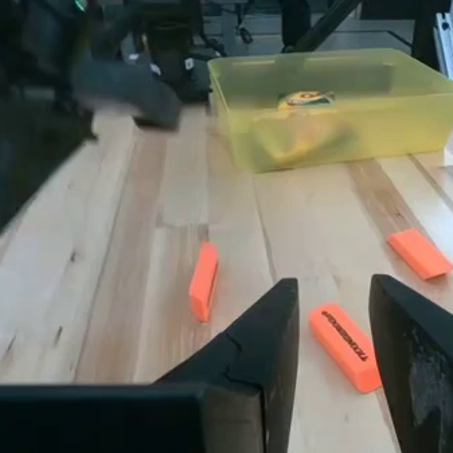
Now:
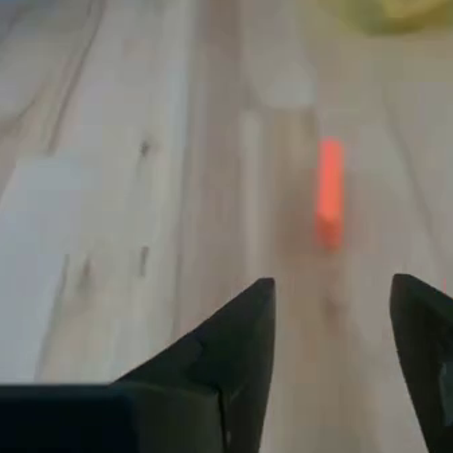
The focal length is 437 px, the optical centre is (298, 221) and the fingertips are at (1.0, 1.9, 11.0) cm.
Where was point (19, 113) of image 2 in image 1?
out of view
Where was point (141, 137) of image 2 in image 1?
[72, 250]
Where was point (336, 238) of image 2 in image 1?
[205, 314]
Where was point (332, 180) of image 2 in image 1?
[206, 273]
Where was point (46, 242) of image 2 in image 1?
out of view
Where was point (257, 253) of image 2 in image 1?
[148, 327]
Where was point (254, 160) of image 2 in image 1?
[156, 263]
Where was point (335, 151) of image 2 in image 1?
[211, 252]
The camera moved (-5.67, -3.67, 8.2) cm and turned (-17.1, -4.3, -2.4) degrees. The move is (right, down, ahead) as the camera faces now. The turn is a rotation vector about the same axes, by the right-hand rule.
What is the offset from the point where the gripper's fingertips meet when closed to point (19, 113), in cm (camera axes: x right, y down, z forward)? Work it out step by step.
In image 1: out of view, so can't triangulate
Depth by eye ~ 27.7 cm
Right of the camera ~ -17.9 cm
Down from the camera ~ -6.9 cm
From the fingertips = (right, down, depth) - fingertips = (-17.9, -6.9, 27.7) - (1.0, 1.9, 11.0) = (-18.9, -8.8, 16.7) cm
Between the fingers? no
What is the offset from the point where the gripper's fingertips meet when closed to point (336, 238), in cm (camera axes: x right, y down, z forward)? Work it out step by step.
In image 1: (205, 314)
Lens distortion: small
With the camera's turn undone = (205, 314) rotated by (17.1, 4.3, 2.4) degrees = (239, 179)
Shift in x = 239 - 336 = -97 px
Pixels from centre = 239 - 298 = -59 px
Depth = (focal length * move right - pixels from centre * move ahead) / shift = (437 * (-5.67) - (-59) * 8.2) / (-97) = (-2477.79 - (-483.8)) / (-97) = -1993.99 / (-97) = 20.6 cm
Right of the camera = (x - centre x) * depth / focal length = (336 - 298) * 20.6 / 437 = 1.8 cm
Down from the camera = (y - centre y) * depth / focal length = (238 - 221) * 20.6 / 437 = 0.8 cm
From the fingertips = (right, down, depth) - fingertips = (1.8, 0.8, 20.6) - (1.0, 1.9, 11.0) = (0.8, -1.1, 9.6) cm
Between the fingers? no
